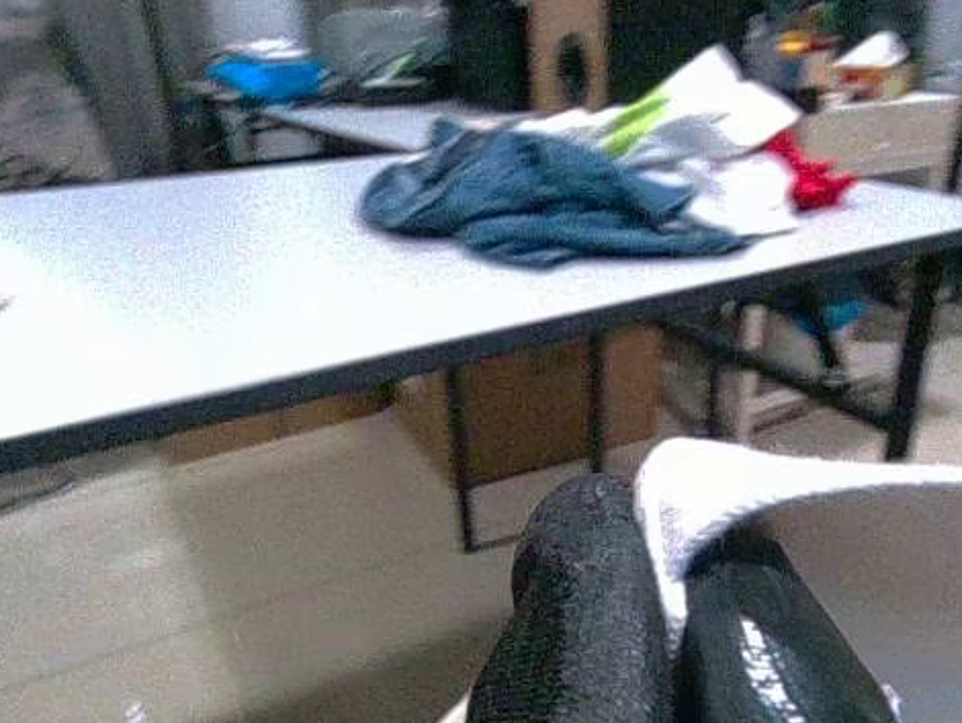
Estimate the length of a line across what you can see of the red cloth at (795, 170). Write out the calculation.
Real size ≈ 8.9 cm
Edge pixels: (763, 147), (838, 201)
Size in the image = √((838 - 763)² + (201 - 147)²) = 92 px
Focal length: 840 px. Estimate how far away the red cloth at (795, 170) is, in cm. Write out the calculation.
Distance = focal length × real size / size in the image = 840 × 8.9 / 92 = 81.3 cm
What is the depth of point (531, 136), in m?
0.749
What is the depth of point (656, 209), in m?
0.649
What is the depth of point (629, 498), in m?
0.079
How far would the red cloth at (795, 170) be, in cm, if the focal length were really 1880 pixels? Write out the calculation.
Distance = focal length × real size / size in the image = 1880 × 8.9 / 92 = 181.9 cm
